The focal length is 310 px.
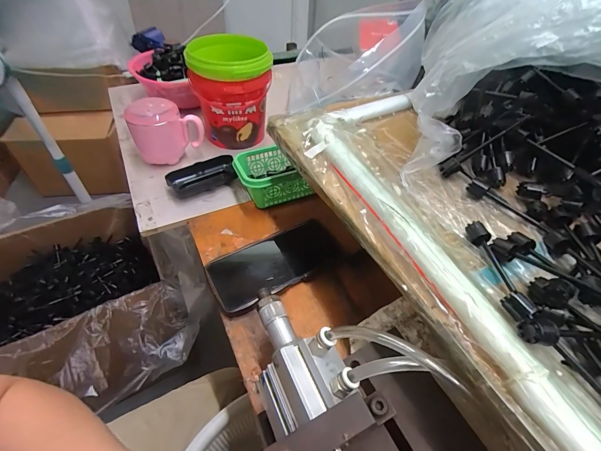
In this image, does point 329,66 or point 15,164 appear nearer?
point 329,66

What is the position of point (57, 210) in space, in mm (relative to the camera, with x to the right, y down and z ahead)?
(-653, -40, 831)

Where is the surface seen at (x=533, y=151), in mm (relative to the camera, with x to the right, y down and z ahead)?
(232, -74, 308)

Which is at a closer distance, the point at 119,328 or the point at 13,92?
the point at 119,328

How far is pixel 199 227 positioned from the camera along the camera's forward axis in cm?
43.5

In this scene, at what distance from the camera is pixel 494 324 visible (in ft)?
0.616

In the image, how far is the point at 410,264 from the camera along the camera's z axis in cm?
23.1

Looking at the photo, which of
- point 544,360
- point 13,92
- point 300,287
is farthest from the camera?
point 13,92

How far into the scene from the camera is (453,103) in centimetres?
31.7

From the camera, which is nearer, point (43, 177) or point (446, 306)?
point (446, 306)

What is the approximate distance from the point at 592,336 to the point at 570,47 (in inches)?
8.71

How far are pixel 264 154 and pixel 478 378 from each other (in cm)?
40.4

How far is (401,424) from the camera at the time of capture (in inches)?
9.50

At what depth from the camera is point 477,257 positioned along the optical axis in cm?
24.6

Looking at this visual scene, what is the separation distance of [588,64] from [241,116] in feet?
1.431

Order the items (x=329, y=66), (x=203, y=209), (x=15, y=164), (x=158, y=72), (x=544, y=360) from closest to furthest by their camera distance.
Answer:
(x=544, y=360), (x=203, y=209), (x=329, y=66), (x=158, y=72), (x=15, y=164)

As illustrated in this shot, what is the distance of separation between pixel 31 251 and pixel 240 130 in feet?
2.177

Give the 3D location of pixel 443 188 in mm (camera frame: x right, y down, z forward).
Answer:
(137, -36, 298)

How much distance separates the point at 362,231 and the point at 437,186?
0.098 meters

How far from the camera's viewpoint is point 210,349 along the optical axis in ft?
3.099

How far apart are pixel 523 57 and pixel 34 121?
1.118 meters

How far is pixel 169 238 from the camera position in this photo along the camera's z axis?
0.799 metres

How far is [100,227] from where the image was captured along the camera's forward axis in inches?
33.36
